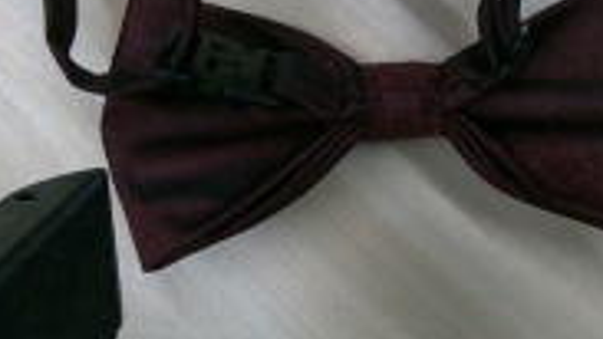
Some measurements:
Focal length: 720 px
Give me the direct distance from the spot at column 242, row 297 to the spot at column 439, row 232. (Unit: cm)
5 cm
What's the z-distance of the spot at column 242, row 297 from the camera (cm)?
17 cm
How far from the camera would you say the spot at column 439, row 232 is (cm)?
16 cm
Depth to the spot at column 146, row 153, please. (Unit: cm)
16 cm
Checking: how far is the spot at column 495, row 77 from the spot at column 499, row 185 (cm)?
2 cm
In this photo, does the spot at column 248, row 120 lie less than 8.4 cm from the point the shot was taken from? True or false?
false
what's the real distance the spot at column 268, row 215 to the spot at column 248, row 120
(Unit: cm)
2 cm
